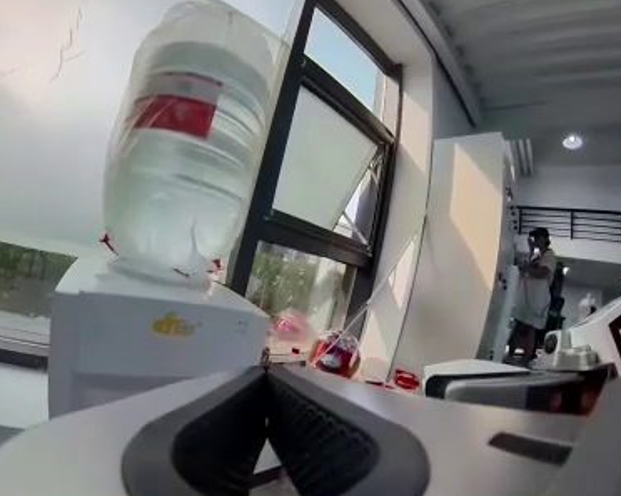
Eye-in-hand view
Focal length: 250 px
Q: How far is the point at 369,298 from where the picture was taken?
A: 153.9 cm.
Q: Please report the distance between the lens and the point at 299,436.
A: 7.5 cm.
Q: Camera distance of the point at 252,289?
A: 115.5 cm.
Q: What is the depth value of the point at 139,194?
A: 28.1 cm.
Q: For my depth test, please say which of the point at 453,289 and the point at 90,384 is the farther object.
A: The point at 453,289.
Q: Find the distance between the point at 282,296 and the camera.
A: 134.8 cm.
